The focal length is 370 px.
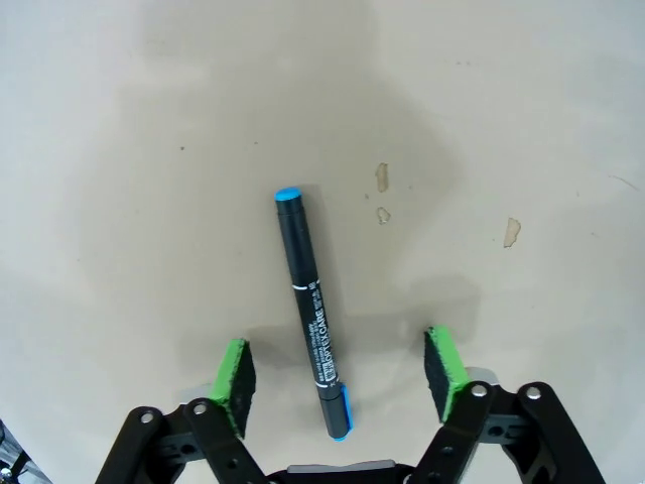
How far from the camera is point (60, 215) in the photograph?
5.13 inches

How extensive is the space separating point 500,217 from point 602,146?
58mm

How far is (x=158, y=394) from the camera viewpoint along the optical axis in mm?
172

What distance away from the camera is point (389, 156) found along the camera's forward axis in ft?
0.40

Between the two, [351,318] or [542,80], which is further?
[351,318]

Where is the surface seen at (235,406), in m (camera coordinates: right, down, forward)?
(-0.029, 0.053, 0.111)

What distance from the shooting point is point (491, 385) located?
9.8cm

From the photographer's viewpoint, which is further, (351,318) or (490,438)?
(351,318)

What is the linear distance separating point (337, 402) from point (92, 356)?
0.430 ft

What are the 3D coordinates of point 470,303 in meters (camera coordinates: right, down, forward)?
(0.063, 0.024, 0.146)

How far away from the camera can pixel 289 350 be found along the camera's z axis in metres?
0.16

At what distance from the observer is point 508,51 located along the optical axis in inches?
4.09

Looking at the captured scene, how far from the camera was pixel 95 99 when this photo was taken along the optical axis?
0.11 m

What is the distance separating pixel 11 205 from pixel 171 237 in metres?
0.09

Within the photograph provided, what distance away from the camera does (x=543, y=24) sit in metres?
0.10

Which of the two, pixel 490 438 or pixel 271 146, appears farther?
pixel 271 146

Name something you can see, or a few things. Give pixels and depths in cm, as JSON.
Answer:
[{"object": "blue-ended pen", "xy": [311, 308], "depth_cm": 13.7}]

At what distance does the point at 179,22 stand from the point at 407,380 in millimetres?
177
